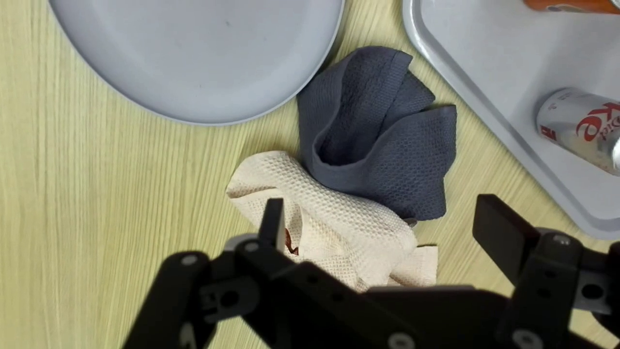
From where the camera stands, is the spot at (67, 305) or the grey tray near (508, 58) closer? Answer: The grey tray near (508, 58).
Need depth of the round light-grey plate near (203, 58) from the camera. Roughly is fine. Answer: 35 cm.
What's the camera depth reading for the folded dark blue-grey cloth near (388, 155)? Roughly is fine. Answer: 36 cm.
